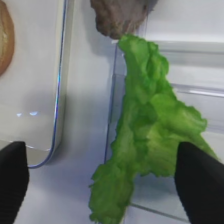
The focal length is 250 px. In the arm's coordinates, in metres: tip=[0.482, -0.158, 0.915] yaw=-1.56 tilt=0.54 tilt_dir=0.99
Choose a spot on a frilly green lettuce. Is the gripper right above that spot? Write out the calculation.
Frilly green lettuce: at (148, 121)
Going straight down, the gripper lands at: (122, 142)
Offset right in the image: about 0.016 m
Offset up in the image: about 0.015 m
Image right, in the arm's axes = (cos(yaw), sin(yaw)) = (cos(-1.56), sin(-1.56)) = (0.011, -1.000)
Image up, in the arm's axes = (-sin(yaw), cos(yaw)) = (1.000, 0.011)
Move = offset right * image right + offset up * image up = 0.016 * (0.011, -1.000) + 0.015 * (1.000, 0.011) = (0.015, -0.016) m
Goal = tip + move = (0.482, -0.158) + (0.015, -0.016) = (0.497, -0.174) m
Length of the move = sqrt(0.015^2 + (-0.016)^2) = 0.022 m
Lined up (within 0.02 m)? 0.022 >= 0.02, so no
